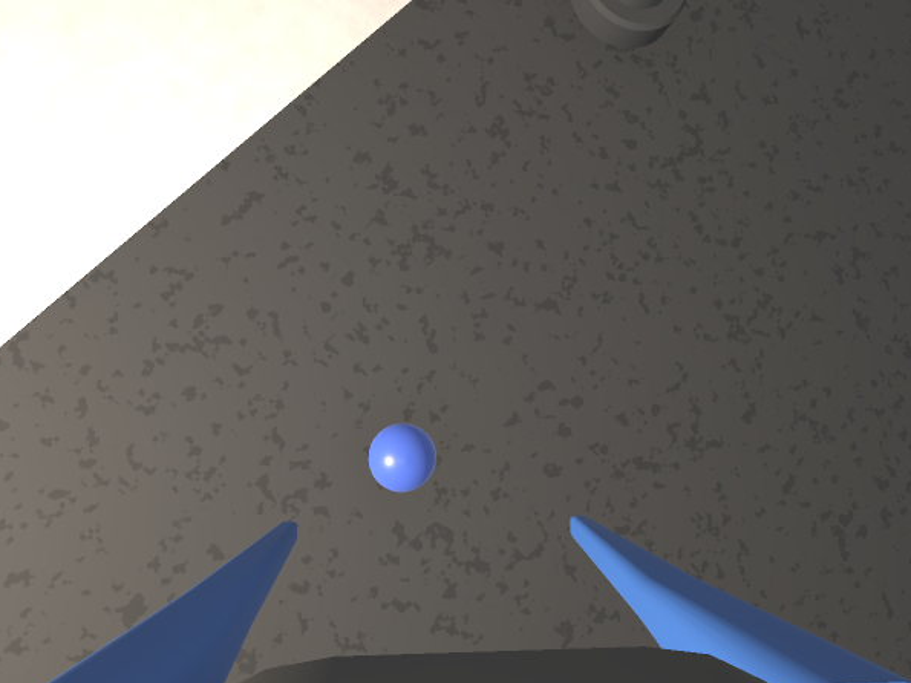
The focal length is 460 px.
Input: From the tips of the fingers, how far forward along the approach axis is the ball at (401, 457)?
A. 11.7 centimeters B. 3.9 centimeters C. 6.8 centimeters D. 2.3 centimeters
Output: A
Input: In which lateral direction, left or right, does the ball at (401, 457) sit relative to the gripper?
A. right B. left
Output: B
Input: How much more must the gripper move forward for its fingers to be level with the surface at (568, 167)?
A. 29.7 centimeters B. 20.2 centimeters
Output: B
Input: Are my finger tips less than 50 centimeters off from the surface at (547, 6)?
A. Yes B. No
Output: A
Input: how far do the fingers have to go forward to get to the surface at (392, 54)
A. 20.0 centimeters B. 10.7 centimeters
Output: A
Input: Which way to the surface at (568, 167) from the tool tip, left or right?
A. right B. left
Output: A
